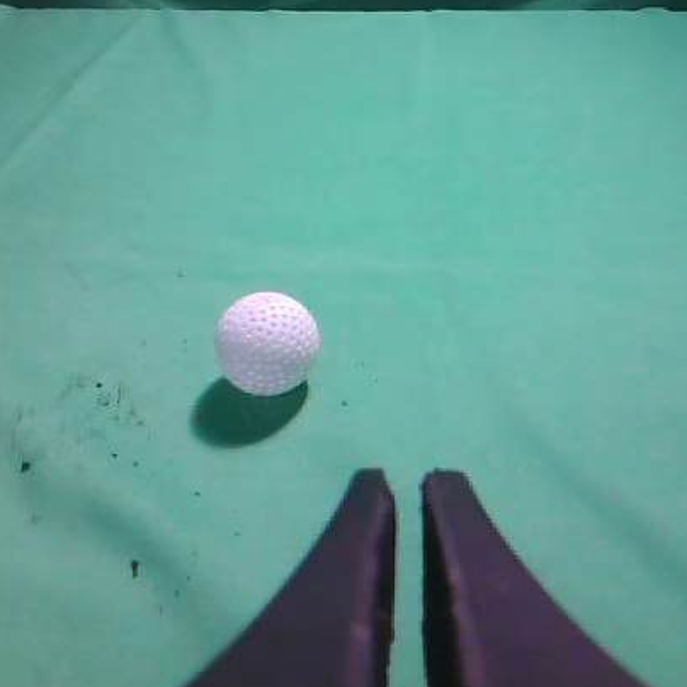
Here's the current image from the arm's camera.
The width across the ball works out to 3.8 cm.
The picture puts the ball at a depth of 30.5 cm.
